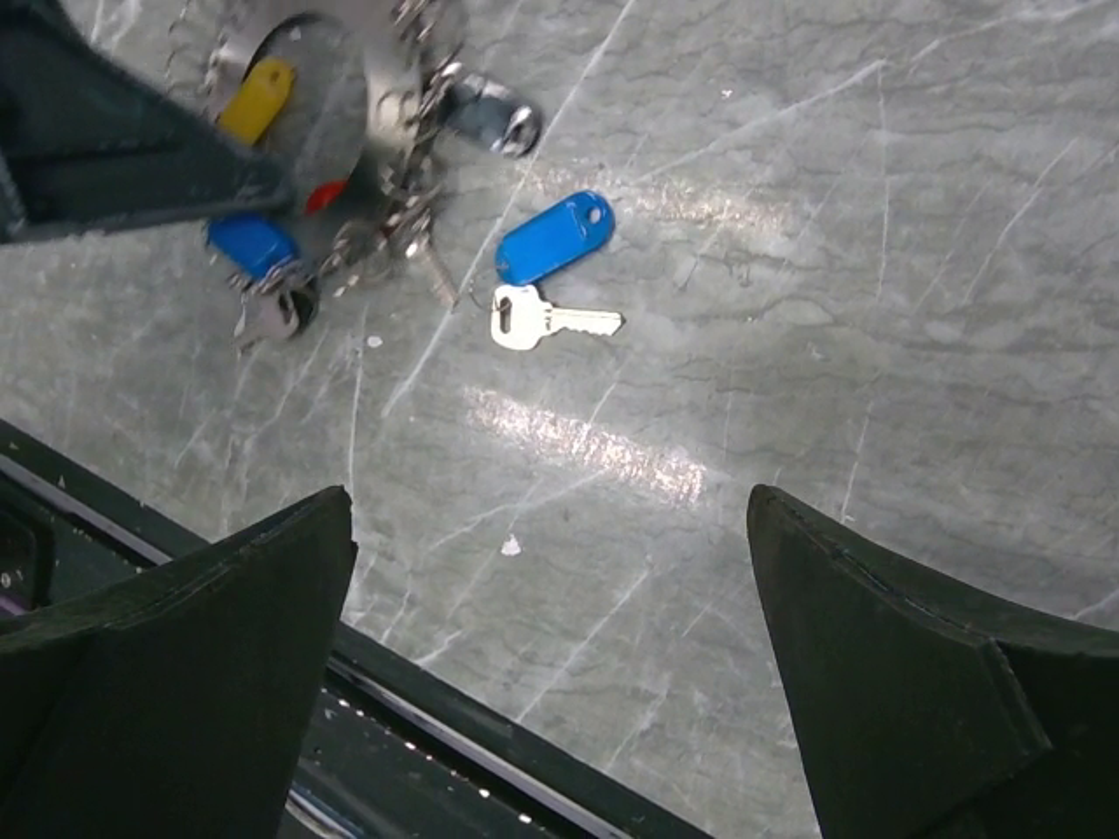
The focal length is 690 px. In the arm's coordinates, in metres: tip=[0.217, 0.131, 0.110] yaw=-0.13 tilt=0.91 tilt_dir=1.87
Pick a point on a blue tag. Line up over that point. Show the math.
Blue tag: pixel (572, 228)
Spot straight below the gripper: (697, 449)
Gap right in the picture ≈ -0.044 m
Gap up in the picture ≈ 0.078 m
Picture right, in the arm's axes = (cos(yaw), sin(yaw)) = (cos(-0.13), sin(-0.13)) = (0.992, -0.130)
Picture up, in the arm's axes = (-sin(yaw), cos(yaw)) = (0.130, 0.992)
Move = gap right * picture right + gap up * picture up = -0.044 * (0.992, -0.130) + 0.078 * (0.130, 0.992) = (-0.034, 0.083) m
Goal = tip + move = (0.217, 0.131) + (-0.034, 0.083) = (0.183, 0.214) m
Distance to move = sqrt((-0.034)^2 + 0.083^2) = 0.090 m
Lined up before the move (within 0.02 m)? 0.090 >= 0.02, so no
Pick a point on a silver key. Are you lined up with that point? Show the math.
Silver key: pixel (521, 318)
Spot straight below the gripper: (697, 449)
Gap right in the picture ≈ -0.068 m
Gap up in the picture ≈ 0.047 m
Picture right, in the arm's axes = (cos(yaw), sin(yaw)) = (cos(-0.13), sin(-0.13)) = (0.992, -0.130)
Picture up, in the arm's axes = (-sin(yaw), cos(yaw)) = (0.130, 0.992)
Move = gap right * picture right + gap up * picture up = -0.068 * (0.992, -0.130) + 0.047 * (0.130, 0.992) = (-0.061, 0.055) m
Goal = tip + move = (0.217, 0.131) + (-0.061, 0.055) = (0.156, 0.186) m
Distance to move = sqrt((-0.061)^2 + 0.055^2) = 0.082 m
Lined up (within 0.02 m)? 0.082 >= 0.02, so no
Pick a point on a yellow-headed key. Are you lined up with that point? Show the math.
Yellow-headed key: pixel (257, 104)
Spot straight below the gripper: (697, 449)
Gap right in the picture ≈ -0.201 m
Gap up in the picture ≈ 0.147 m
Picture right, in the arm's axes = (cos(yaw), sin(yaw)) = (cos(-0.13), sin(-0.13)) = (0.992, -0.130)
Picture up, in the arm's axes = (-sin(yaw), cos(yaw)) = (0.130, 0.992)
Move = gap right * picture right + gap up * picture up = -0.201 * (0.992, -0.130) + 0.147 * (0.130, 0.992) = (-0.180, 0.172) m
Goal = tip + move = (0.217, 0.131) + (-0.180, 0.172) = (0.037, 0.303) m
Distance to move = sqrt((-0.180)^2 + 0.172^2) = 0.249 m
Lined up (within 0.02 m)? 0.249 >= 0.02, so no
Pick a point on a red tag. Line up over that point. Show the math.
Red tag: pixel (327, 191)
Spot straight below the gripper: (697, 449)
Gap right in the picture ≈ -0.164 m
Gap up in the picture ≈ 0.105 m
Picture right, in the arm's axes = (cos(yaw), sin(yaw)) = (cos(-0.13), sin(-0.13)) = (0.992, -0.130)
Picture up, in the arm's axes = (-sin(yaw), cos(yaw)) = (0.130, 0.992)
Move = gap right * picture right + gap up * picture up = -0.164 * (0.992, -0.130) + 0.105 * (0.130, 0.992) = (-0.149, 0.125) m
Goal = tip + move = (0.217, 0.131) + (-0.149, 0.125) = (0.068, 0.256) m
Distance to move = sqrt((-0.149)^2 + 0.125^2) = 0.194 m
Lined up before the move (within 0.02 m)? 0.194 >= 0.02, so no
